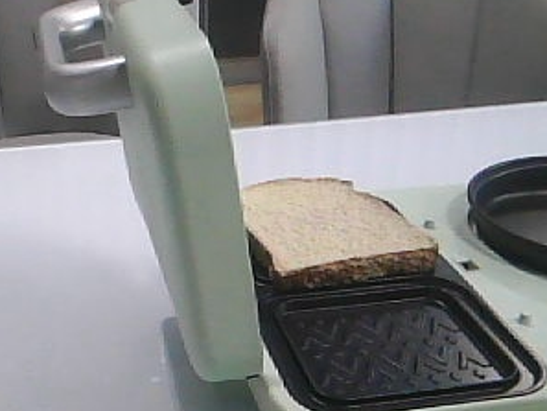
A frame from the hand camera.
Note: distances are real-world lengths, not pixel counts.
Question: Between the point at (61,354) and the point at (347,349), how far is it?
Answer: The distance is about 19.5 cm.

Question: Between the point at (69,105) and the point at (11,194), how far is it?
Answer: The distance is about 43.7 cm.

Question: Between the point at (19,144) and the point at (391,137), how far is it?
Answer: The distance is about 97.6 cm.

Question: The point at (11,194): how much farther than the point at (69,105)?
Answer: Depth difference is 41.0 cm.

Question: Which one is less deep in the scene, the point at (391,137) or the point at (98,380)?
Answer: It's the point at (98,380).

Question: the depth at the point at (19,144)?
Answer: Roughly 172.0 cm.

